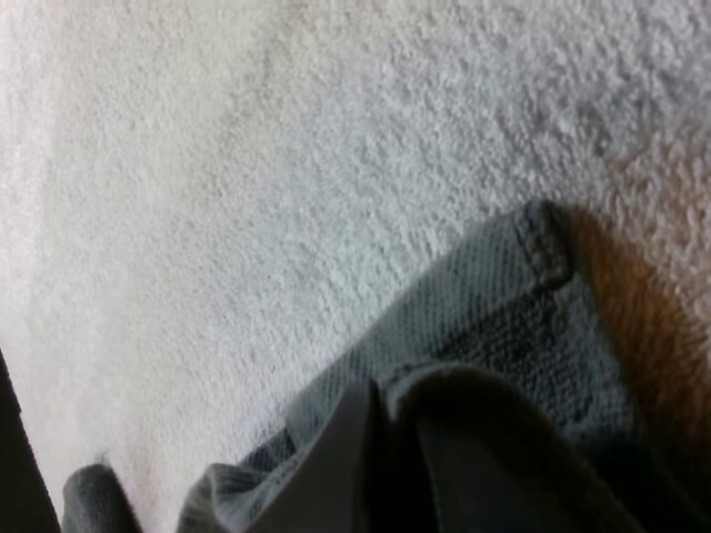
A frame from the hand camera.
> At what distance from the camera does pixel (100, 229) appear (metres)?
~0.358 m.
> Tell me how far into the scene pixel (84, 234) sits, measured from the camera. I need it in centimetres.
~38.0 cm.
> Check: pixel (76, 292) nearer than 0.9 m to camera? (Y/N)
Y.
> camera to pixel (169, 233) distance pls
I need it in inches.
~11.6 in.
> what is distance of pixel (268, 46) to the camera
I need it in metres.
~0.204 m.
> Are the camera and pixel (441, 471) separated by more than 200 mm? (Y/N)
N.
